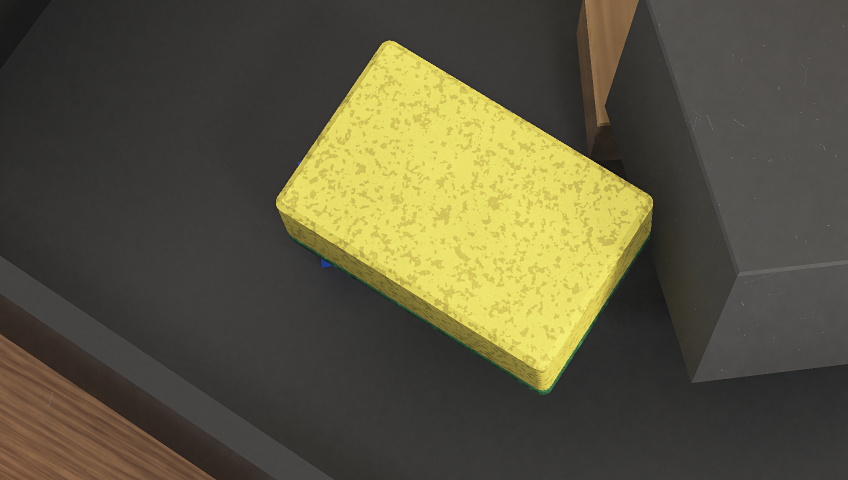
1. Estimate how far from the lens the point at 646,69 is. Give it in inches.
31.1 inches
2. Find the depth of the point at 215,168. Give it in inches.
34.7 inches
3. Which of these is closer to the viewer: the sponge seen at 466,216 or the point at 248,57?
the sponge seen at 466,216
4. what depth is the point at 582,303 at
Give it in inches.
29.9 inches
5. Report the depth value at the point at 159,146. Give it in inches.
34.7 inches
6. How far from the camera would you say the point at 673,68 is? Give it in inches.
30.3 inches
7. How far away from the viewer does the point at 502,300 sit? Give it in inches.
30.0 inches
